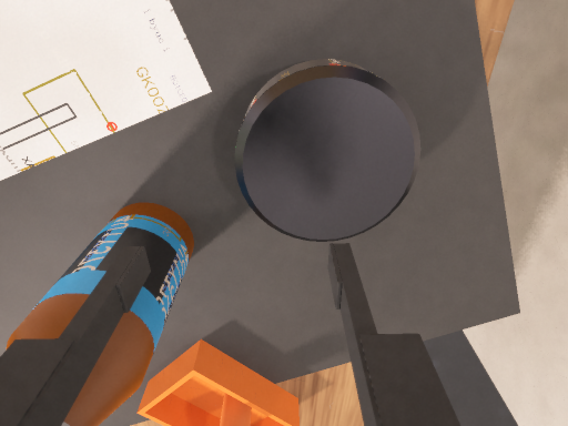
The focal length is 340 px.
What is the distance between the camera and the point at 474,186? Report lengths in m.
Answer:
0.198
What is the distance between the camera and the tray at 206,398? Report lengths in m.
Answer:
0.289
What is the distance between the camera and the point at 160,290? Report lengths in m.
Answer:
0.159
